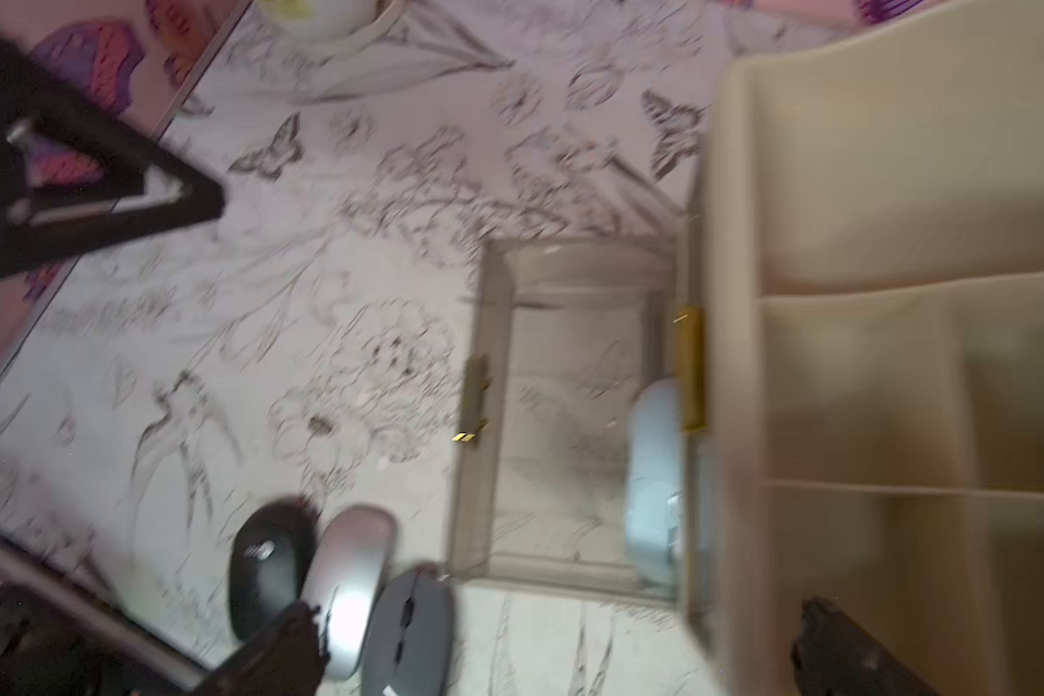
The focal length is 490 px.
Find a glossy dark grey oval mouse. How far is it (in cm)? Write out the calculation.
Position in the image: (408, 649)
Edge pixels: (363, 651), (449, 664)
Apparent span = sqrt((449 - 363)^2 + (664 - 651)^2) = 87 px
Physical span ≈ 6.2 cm
Depth = focal length * physical span / apparent span = 490 * 6.2 / 87 = 34.9 cm
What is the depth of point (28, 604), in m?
0.401
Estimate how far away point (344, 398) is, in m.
0.434
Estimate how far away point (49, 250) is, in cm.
15.4
